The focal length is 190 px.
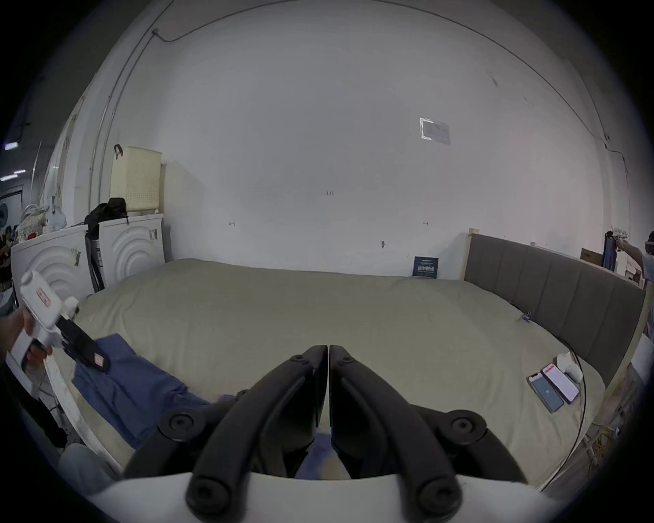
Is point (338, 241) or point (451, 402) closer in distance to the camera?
point (451, 402)

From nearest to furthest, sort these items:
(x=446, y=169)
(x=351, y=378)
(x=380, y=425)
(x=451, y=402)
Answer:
(x=380, y=425) < (x=351, y=378) < (x=451, y=402) < (x=446, y=169)

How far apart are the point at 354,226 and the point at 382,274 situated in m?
0.34

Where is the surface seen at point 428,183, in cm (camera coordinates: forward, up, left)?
(102.9, 48.4, -62.7)

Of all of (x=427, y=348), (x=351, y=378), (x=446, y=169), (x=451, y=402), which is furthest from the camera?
(x=446, y=169)

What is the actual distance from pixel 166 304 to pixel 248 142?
104.5 centimetres

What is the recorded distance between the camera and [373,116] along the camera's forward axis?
3.121 feet

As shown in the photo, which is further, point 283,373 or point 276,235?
point 276,235

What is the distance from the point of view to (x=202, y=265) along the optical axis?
1.08 m

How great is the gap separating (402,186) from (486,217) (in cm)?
68.3

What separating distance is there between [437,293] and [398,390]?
2.100 ft

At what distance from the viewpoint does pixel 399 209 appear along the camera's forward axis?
1.08 m

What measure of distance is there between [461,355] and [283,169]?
1.21 metres

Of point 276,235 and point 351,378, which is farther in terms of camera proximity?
point 276,235

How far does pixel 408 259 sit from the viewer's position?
114.4cm

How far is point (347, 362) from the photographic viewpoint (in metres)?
0.08

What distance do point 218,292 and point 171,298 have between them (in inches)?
8.10

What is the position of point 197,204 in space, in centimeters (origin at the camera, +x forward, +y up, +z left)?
(113.6, 40.5, 91.6)

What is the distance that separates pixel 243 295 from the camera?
2.356 ft

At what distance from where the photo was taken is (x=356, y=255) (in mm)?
1158

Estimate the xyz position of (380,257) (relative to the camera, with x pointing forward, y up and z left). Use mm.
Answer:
(1152, 25, -324)

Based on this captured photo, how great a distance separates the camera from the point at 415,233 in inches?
43.54

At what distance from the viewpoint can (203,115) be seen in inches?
38.20
